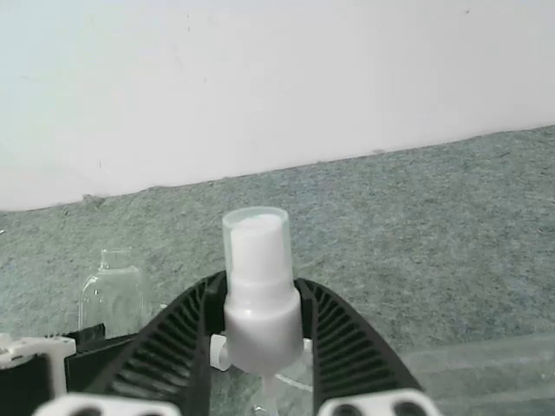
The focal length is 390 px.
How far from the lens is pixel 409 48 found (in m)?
0.348

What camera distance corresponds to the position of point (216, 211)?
0.394 m

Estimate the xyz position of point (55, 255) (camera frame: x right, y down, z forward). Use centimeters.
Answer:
(-22.8, 5.2, 41.0)

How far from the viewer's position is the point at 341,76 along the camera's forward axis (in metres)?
0.369

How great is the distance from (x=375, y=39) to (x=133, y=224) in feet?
0.971

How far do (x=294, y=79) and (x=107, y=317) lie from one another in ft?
0.875

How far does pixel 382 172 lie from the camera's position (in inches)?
14.50

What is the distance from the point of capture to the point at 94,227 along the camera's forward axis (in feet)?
1.414

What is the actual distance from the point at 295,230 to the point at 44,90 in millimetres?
306

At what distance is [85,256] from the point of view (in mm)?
393

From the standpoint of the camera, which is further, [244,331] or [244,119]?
[244,119]

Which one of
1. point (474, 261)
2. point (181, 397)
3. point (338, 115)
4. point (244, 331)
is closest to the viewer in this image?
point (181, 397)

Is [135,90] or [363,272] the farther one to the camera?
[135,90]

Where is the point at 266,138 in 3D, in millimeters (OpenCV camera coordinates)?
(-8, -71, 414)

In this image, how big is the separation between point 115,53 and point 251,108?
0.140 meters

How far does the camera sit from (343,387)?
0.083 metres

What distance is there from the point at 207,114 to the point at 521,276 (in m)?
0.309

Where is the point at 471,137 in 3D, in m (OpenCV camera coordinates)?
(0.189, -0.066, 0.379)

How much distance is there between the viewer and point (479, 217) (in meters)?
0.298

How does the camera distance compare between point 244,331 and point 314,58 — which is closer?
point 244,331

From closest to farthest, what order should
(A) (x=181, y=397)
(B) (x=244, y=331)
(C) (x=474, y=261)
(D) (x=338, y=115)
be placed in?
(A) (x=181, y=397)
(B) (x=244, y=331)
(C) (x=474, y=261)
(D) (x=338, y=115)

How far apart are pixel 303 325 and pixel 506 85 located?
1.123ft

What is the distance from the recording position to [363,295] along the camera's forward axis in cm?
27.2
